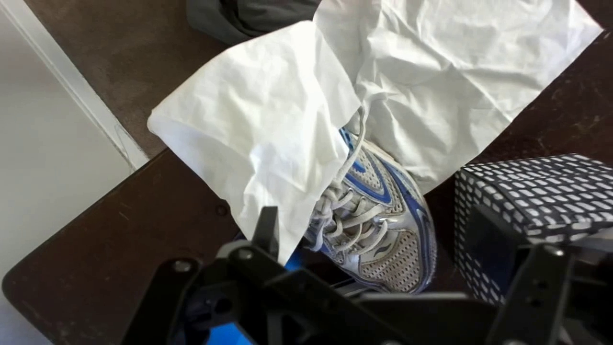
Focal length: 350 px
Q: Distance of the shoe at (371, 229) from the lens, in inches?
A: About 11.5 in
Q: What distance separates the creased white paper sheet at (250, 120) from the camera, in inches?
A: About 8.4 in
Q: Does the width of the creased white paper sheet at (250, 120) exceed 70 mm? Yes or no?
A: Yes
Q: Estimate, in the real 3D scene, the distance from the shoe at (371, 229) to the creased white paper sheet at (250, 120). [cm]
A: About 14.3 cm
